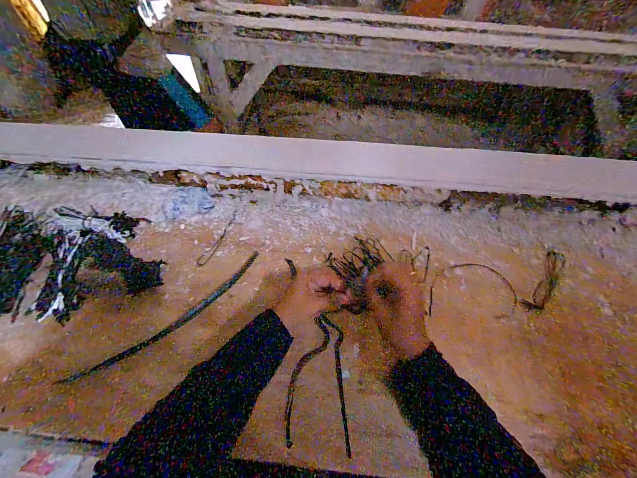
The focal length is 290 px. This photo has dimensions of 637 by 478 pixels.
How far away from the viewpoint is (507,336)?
1.460 feet

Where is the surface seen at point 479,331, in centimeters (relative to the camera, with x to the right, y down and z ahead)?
(25.1, 14.5, 45.5)

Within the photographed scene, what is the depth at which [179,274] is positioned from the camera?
1.622 ft

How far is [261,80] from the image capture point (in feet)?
4.482

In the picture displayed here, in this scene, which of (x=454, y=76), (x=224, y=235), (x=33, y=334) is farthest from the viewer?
(x=454, y=76)

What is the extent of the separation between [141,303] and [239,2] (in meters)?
1.323

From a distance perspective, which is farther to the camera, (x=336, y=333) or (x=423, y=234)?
(x=423, y=234)

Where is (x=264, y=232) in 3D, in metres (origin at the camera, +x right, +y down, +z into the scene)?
(-0.105, -0.013, 0.561)

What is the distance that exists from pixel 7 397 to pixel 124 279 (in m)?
0.183

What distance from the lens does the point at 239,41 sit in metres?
1.249

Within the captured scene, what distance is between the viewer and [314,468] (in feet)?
1.144

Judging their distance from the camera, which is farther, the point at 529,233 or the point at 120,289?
the point at 529,233

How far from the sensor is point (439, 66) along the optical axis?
3.889 ft

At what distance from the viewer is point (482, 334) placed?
0.451 metres

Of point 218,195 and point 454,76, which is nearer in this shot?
point 218,195

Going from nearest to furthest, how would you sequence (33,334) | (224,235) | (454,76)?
(33,334)
(224,235)
(454,76)

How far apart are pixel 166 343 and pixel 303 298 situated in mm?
208

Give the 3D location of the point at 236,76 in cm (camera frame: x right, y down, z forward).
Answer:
(-37.4, -73.8, 132.7)

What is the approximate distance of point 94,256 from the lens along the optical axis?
466 millimetres

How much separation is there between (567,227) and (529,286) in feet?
0.573

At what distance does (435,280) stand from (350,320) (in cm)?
17.5

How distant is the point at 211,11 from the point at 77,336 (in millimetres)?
1277

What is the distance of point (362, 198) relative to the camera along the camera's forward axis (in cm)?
60.3
